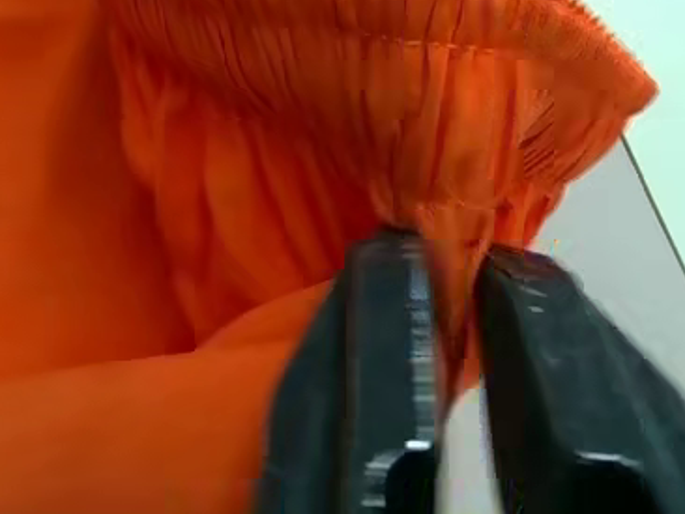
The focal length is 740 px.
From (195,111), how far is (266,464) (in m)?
0.080

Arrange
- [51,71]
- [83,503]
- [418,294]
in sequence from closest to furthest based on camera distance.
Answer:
[418,294] → [83,503] → [51,71]

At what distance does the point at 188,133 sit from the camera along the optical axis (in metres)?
0.131

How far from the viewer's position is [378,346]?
70 mm

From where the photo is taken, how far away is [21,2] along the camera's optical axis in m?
0.205

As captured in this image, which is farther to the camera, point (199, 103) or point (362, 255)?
point (199, 103)

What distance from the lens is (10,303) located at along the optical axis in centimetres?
18.7

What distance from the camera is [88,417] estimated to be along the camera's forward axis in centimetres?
11.3

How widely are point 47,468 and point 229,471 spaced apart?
3.2cm

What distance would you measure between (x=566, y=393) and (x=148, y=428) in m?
0.063

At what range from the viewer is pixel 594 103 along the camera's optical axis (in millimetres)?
101

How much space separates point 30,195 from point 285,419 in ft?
0.512

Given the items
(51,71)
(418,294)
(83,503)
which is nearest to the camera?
(418,294)

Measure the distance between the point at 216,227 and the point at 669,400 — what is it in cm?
8.6

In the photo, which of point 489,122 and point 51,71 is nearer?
point 489,122

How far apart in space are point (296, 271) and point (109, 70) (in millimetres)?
107

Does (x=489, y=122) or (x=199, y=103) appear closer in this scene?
(x=489, y=122)

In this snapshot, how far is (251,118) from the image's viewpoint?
11.6cm

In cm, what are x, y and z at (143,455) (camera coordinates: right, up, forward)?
(-2.7, -2.7, 10.4)

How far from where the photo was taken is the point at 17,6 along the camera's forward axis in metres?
0.205

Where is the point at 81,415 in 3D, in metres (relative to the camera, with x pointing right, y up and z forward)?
(-0.039, -0.023, 0.114)

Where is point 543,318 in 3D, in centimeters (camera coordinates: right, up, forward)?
(2.0, -0.6, 7.3)

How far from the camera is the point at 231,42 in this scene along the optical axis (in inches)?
3.90
